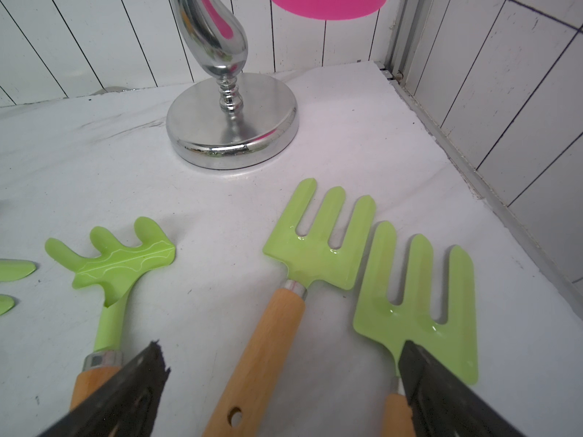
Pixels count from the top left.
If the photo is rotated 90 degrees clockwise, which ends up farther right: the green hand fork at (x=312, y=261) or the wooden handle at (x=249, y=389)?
the green hand fork
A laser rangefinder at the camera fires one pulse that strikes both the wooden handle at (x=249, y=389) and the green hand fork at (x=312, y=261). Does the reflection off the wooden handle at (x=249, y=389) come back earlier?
yes
